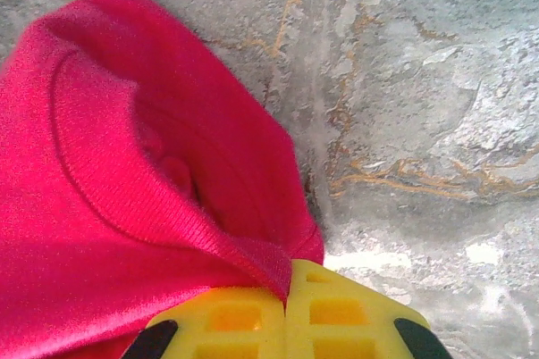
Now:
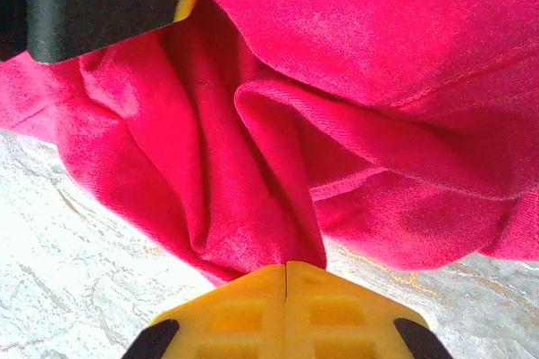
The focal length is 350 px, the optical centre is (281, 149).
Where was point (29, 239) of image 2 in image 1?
out of view
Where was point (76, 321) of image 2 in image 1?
out of view
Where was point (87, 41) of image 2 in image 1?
moved
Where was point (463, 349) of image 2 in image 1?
out of view
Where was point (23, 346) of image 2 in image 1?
out of view
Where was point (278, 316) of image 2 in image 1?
on the gripper
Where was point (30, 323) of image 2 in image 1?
out of view
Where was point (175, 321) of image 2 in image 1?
on the gripper
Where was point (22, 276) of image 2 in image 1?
out of view
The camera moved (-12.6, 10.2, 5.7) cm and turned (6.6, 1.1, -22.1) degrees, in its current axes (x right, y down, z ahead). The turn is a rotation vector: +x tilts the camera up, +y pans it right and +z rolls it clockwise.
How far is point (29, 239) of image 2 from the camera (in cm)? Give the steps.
Match in image 1: out of view, so can't triangulate
Depth ≈ 21.2 cm
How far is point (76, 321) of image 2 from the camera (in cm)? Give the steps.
Match in image 1: out of view, so can't triangulate
Depth ≈ 20.5 cm
